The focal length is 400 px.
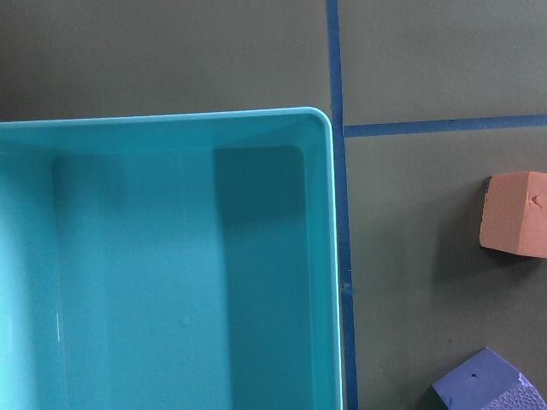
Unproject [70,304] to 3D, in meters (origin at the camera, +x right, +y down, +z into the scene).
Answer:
(-0.180, 0.086, 0.352)

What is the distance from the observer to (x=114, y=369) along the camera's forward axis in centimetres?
35.4

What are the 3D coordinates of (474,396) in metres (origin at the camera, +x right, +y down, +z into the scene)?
(0.157, 0.148, 0.309)

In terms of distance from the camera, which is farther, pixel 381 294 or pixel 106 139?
pixel 381 294

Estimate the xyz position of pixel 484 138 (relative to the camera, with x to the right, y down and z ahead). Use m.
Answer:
(0.182, -0.059, 0.343)

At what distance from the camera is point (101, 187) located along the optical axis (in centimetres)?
34.8

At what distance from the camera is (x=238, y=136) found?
0.301 meters

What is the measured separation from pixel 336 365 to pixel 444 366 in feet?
0.513

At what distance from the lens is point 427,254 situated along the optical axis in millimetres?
348

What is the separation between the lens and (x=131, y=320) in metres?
0.352

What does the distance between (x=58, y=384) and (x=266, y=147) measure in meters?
0.279

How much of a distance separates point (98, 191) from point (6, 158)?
7.3 cm

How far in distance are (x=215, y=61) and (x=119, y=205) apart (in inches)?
5.96

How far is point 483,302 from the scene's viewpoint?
34.9 centimetres

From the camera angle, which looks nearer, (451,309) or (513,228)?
(513,228)

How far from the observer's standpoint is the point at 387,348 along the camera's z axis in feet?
1.153

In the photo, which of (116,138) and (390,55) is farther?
(390,55)

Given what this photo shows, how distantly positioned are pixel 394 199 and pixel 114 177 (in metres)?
0.245

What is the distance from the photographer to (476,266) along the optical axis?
0.348 meters

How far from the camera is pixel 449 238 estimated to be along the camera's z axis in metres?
0.347
